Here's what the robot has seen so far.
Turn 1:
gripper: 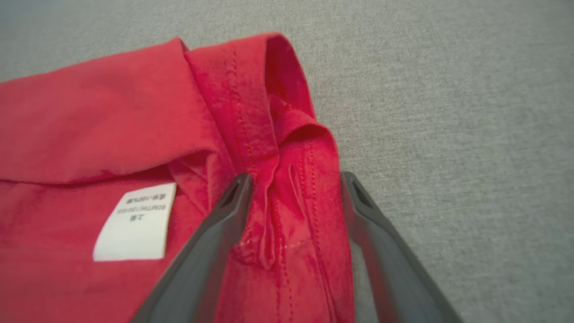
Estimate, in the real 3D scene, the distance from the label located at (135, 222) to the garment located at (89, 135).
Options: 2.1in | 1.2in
2.1in
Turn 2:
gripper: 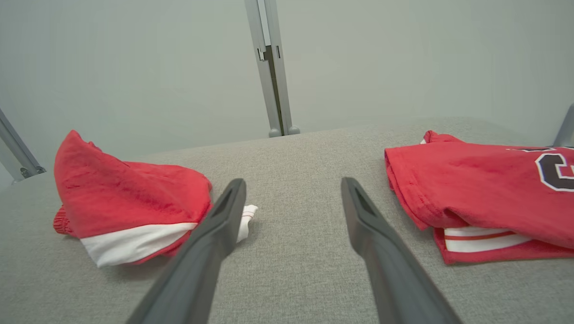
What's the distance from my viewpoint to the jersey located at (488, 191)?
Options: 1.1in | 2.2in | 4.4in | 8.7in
8.7in
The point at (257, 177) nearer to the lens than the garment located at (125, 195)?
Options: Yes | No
No
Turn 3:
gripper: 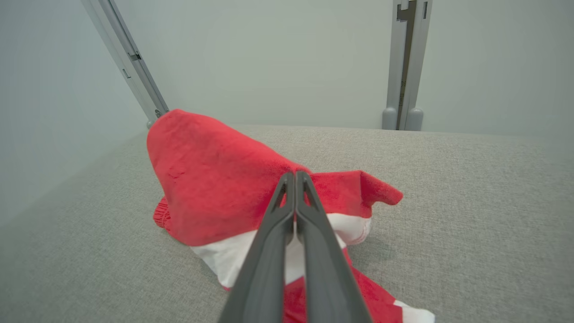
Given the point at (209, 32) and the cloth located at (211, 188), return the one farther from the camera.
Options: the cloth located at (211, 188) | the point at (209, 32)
the point at (209, 32)
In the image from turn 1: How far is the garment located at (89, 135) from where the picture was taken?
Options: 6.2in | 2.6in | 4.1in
4.1in
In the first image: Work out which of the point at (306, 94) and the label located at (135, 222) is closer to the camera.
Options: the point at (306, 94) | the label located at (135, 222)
the label located at (135, 222)
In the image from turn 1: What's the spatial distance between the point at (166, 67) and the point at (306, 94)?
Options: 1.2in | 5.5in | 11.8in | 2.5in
2.5in
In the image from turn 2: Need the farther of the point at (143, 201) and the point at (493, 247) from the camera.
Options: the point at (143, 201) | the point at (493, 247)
the point at (143, 201)
